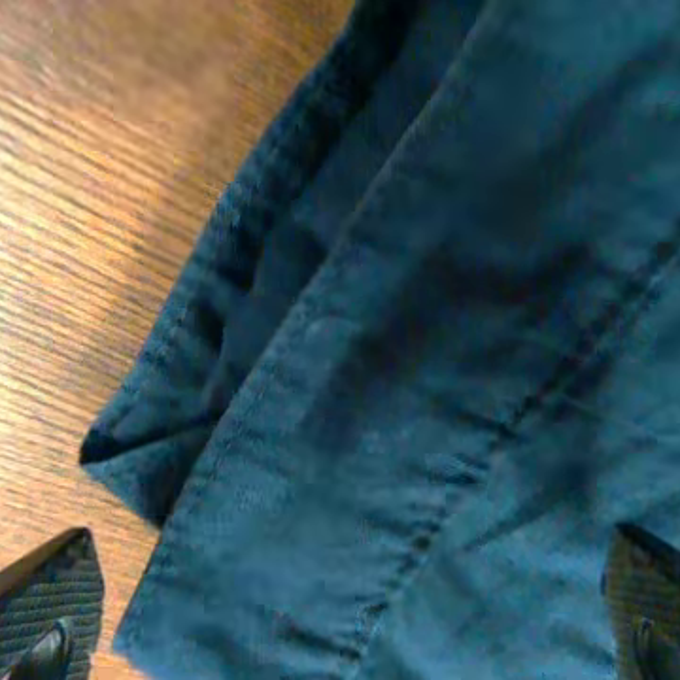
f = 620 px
You're trying to reach the navy cloth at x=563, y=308. Move left or right? Format: JSON Answer: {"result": "right"}
What's the camera depth reading for the navy cloth? Use mm. Format: JSON Answer: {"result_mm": 89}
